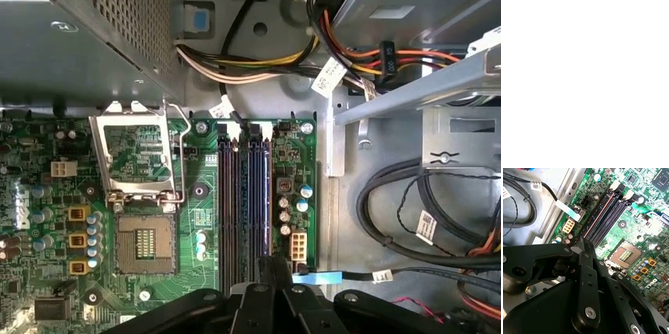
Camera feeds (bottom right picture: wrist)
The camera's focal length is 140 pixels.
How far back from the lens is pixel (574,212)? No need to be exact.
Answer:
170 mm.
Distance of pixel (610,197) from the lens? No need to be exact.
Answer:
148 mm.
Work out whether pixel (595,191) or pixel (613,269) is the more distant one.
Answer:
Pixel (613,269).
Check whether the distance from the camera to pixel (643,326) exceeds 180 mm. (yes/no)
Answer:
No.
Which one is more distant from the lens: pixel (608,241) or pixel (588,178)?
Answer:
Pixel (608,241).
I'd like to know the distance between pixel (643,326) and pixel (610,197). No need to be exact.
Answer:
122 mm.
